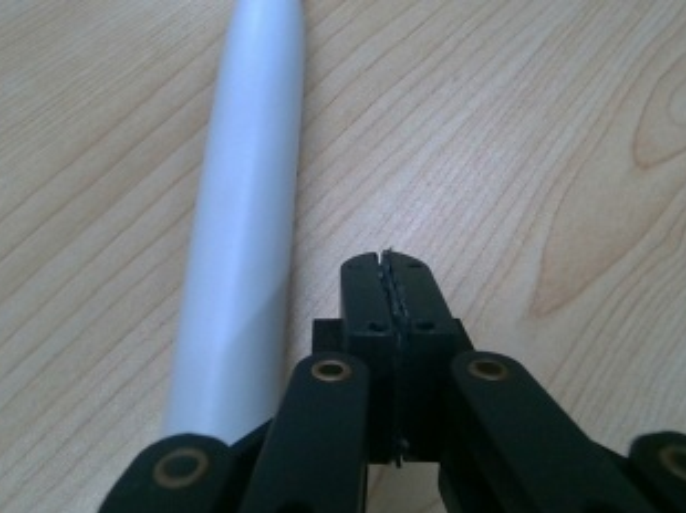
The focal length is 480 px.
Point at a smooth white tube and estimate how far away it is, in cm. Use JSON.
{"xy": [233, 310], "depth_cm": 11.3}
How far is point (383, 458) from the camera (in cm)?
8.2
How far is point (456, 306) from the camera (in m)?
0.127
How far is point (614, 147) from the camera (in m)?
0.141
